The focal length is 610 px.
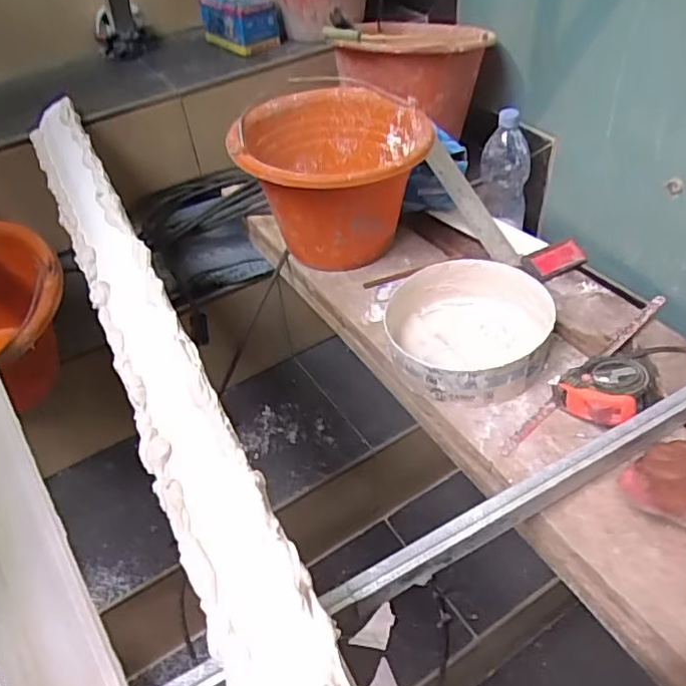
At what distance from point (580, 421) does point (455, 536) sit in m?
0.208

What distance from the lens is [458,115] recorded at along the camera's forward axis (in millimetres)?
1127

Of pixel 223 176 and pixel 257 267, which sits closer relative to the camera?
pixel 257 267

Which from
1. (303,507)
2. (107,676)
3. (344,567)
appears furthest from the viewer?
(344,567)

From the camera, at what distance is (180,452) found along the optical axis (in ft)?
1.647

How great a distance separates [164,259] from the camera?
0.969 m

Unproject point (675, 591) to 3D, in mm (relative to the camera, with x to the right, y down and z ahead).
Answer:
(269, 201, 480)

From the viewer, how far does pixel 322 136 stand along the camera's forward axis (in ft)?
3.038

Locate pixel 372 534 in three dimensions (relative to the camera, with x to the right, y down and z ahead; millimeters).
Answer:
(54, 345, 1091)

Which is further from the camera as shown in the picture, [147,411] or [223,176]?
[223,176]

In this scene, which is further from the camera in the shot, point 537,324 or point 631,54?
point 631,54

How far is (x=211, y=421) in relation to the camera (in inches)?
19.83

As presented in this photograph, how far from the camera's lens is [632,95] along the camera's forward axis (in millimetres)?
894

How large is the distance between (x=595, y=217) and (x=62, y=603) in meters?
0.918

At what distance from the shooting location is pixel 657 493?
0.486 metres

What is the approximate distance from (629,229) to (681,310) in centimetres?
15.4

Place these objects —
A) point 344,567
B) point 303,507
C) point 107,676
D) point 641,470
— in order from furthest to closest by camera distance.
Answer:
point 344,567, point 303,507, point 641,470, point 107,676

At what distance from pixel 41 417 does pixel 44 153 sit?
0.382 meters

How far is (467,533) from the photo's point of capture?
491 millimetres

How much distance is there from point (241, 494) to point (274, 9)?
3.482 ft

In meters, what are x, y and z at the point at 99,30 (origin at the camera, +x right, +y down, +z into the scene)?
(-0.456, -0.586, 1.186)

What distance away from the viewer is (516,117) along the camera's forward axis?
1.080 m

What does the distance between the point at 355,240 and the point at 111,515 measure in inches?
21.38
